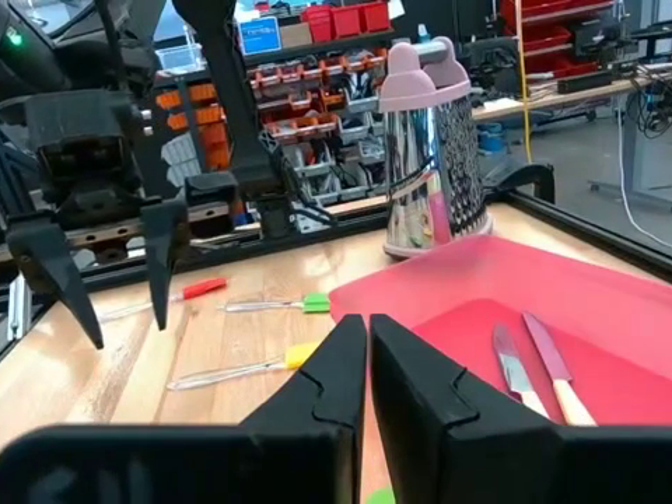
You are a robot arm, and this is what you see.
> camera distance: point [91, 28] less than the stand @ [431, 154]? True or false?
True.
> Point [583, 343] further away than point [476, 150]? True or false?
False.
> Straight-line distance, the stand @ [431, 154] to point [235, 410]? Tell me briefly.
Roughly 34.5 centimetres in a straight line.
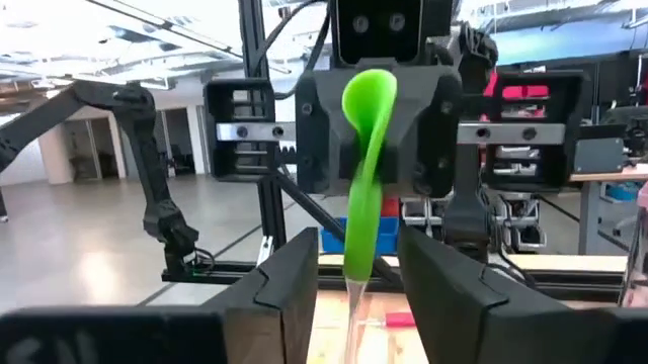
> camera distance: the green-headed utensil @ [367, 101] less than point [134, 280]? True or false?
True.
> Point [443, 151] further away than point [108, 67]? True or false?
False.
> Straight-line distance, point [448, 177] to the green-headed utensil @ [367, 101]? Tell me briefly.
Roughly 6.7 centimetres in a straight line.
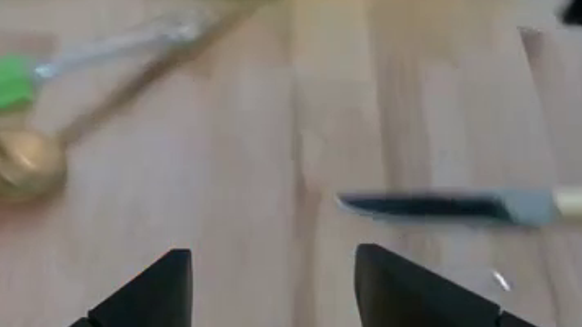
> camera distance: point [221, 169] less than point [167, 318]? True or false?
False.
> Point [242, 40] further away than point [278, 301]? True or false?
True.
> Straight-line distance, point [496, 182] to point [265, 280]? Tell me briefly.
Roughly 13.3 centimetres in a straight line.
